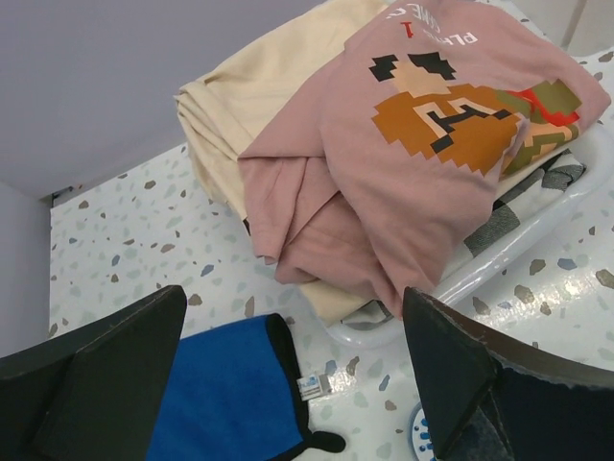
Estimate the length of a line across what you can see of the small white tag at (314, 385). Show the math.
Real span ≈ 2.8 cm
Edge pixels: (300, 390), (327, 382)
Span in the image = √((327 − 300)² + (390 − 382)²) = 28 px
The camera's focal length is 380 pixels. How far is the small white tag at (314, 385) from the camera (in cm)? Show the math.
Depth = focal length × real span / span in the image = 380 × 2.8 / 28 = 38.0 cm
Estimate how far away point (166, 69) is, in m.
0.492
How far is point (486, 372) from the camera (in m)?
0.078
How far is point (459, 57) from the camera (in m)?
0.300
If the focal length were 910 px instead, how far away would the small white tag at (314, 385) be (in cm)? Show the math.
Depth = focal length × real span / span in the image = 910 × 2.8 / 28 = 91.0 cm
